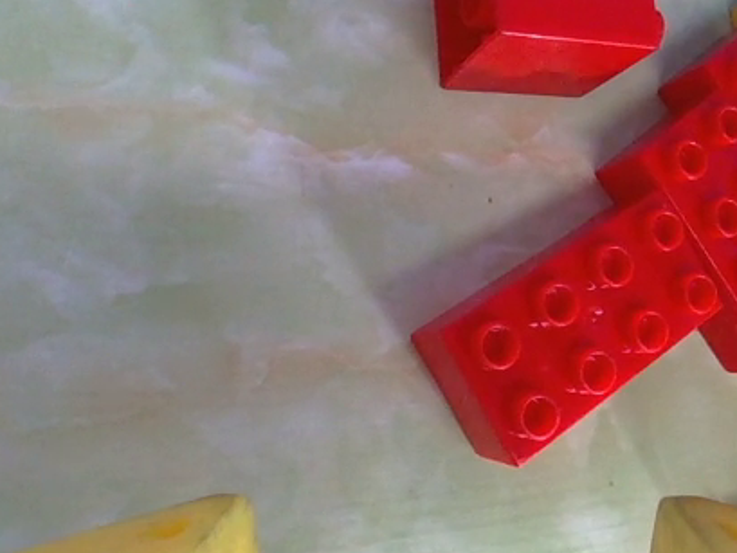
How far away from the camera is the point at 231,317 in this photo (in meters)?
0.14

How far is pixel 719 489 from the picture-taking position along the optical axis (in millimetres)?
172

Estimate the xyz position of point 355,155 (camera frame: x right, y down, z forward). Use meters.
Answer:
(-0.003, -0.026, 0.156)

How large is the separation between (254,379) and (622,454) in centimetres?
8.9

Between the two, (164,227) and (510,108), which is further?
(510,108)

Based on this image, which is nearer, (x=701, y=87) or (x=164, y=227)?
(x=164, y=227)

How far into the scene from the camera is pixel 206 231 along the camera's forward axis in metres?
0.15

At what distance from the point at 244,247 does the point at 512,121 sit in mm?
70

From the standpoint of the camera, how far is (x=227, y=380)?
0.472 ft

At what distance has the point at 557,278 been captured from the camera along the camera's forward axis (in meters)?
0.14

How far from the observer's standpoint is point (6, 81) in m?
0.14

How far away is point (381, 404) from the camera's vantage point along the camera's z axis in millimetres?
151

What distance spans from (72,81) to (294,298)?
0.06m

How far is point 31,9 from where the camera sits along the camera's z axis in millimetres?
142

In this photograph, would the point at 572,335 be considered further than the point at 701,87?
No

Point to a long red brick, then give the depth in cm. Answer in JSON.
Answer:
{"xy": [579, 339], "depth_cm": 14.4}

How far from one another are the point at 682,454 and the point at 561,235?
0.06 m

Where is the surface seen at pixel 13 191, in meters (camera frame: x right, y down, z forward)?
(-0.065, -0.016, 0.138)
